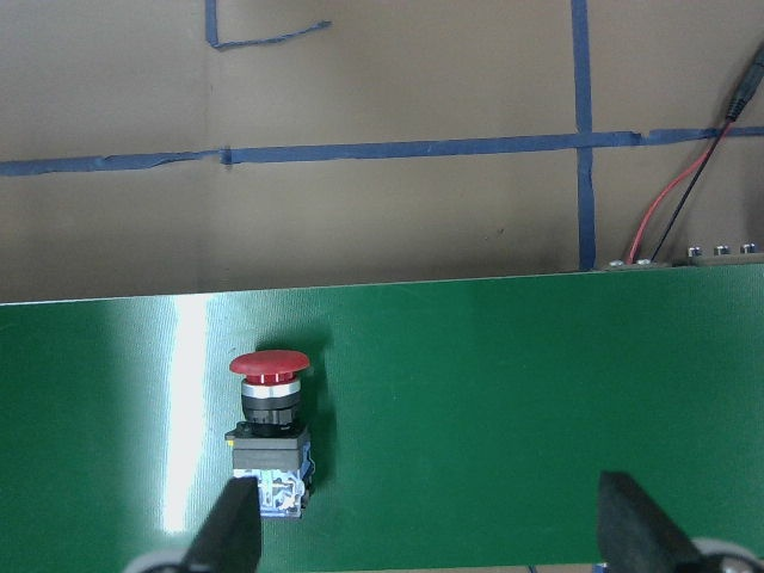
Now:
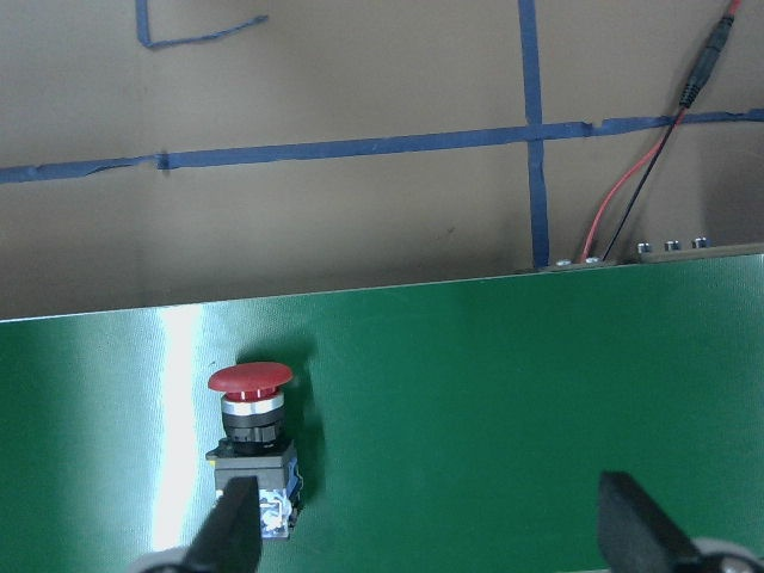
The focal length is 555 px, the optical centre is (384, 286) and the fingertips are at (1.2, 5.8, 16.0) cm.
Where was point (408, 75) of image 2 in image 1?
[465, 81]
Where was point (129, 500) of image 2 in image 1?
[148, 478]
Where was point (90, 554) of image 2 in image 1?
[109, 529]
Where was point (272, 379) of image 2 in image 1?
[290, 365]
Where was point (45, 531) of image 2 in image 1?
[68, 504]
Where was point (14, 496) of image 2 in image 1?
[44, 468]
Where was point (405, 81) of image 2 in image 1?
[461, 87]
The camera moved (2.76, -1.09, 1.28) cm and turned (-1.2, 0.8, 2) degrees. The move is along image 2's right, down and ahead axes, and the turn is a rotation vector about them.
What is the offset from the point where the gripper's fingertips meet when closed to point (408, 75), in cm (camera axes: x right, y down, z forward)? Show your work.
Same point in image 1: (465, 81)
Lens distortion: small
With the camera's turn undone = (465, 81) rotated by (1.2, -0.8, -2) degrees = (450, 65)
Shift in x = 450 - 408 = 42 px
Pixels from centre = 450 - 384 = 66 px
Depth = (focal length * move right - pixels from centre * move ahead) / shift = (555 * 2.76 - 66 * 1.28) / 42 = (1531.8 - 84.48) / 42 = 1447.32 / 42 = 34.5 cm
Right of the camera = (x - centre x) * depth / focal length = (408 - 384) * 34.5 / 555 = 1.5 cm
Down from the camera = (y - centre y) * depth / focal length = (75 - 286) * 34.5 / 555 = -13.1 cm
Offset = (right, down, depth) - fingertips = (1.5, -13.1, 34.5) - (1.2, 5.8, 16.0) = (0.3, -18.9, 18.5) cm
Is that point where the fingertips would close? no
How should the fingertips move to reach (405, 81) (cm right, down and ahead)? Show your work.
Same point in image 1: (461, 87)
Lens distortion: small
With the camera's turn undone = (461, 87) rotated by (1.2, -0.8, -2) degrees = (446, 72)
Shift in x = 446 - 405 = 41 px
Pixels from centre = 446 - 384 = 62 px
Depth = (focal length * move right - pixels from centre * move ahead) / shift = (555 * 2.76 - 62 * 1.28) / 41 = (1531.8 - 79.36) / 41 = 1452.44 / 41 = 35.4 cm
Right of the camera = (x - centre x) * depth / focal length = (405 - 384) * 35.4 / 555 = 1.3 cm
Down from the camera = (y - centre y) * depth / focal length = (81 - 286) * 35.4 / 555 = -13.1 cm
Offset = (right, down, depth) - fingertips = (1.3, -13.1, 35.4) - (1.2, 5.8, 16.0) = (0.1, -18.9, 19.4) cm
Is that point where the fingertips would close? no
